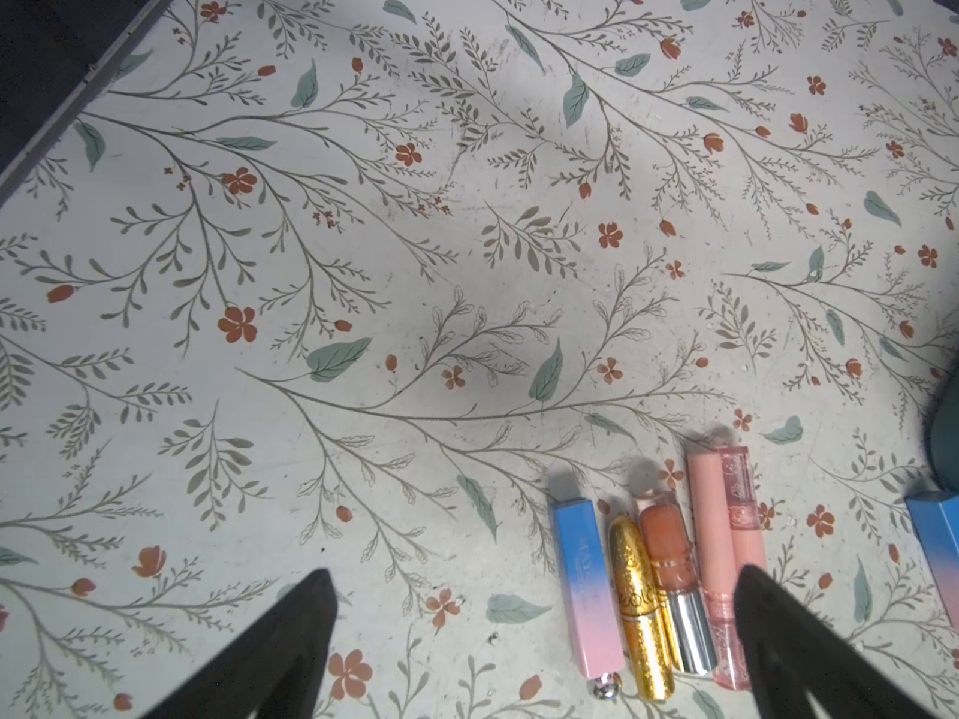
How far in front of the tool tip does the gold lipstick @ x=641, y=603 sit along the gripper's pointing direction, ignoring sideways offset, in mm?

~58 mm

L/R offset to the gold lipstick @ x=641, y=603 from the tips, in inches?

right 2.0 in

